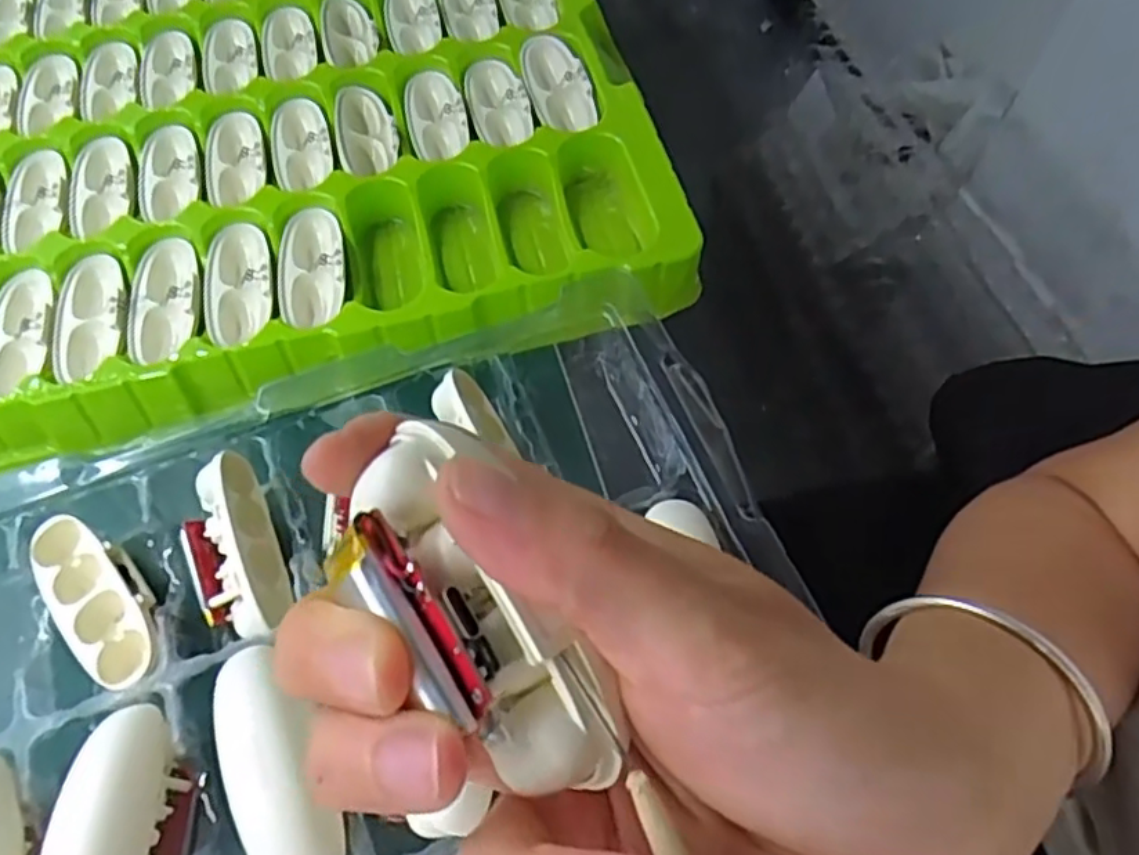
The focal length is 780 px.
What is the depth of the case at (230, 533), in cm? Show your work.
Edge pixels: (212, 459), (267, 638)
Actual size ~ 6.2 cm
Size in the image = sqrt((267 - 212)**2 + (638 - 459)**2) = 187 px
Depth = focal length * actual size / size in the image = 780 * 6.2 / 187 = 25.9 cm
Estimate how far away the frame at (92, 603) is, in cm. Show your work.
Edge pixels: (47, 519), (143, 677)
Actual size ~ 6.0 cm
Size in the image = sqrt((143 - 47)**2 + (677 - 519)**2) = 185 px
Depth = focal length * actual size / size in the image = 780 * 6.0 / 185 = 25.3 cm
